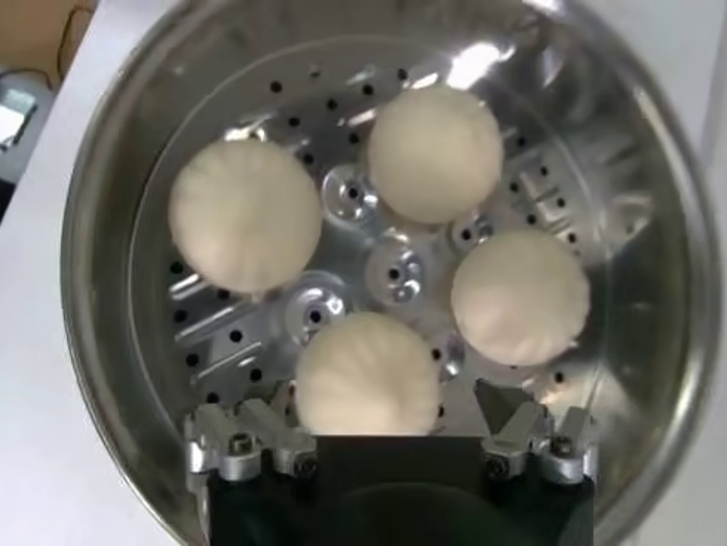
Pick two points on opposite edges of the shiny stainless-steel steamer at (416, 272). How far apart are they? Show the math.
True size ≈ 28.9 cm
Endpoints: (63, 272), (718, 272)
Size in the image = 718 - 63 = 655 px
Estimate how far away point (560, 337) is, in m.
0.247
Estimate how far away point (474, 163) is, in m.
0.253
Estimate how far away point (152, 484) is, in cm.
18.9
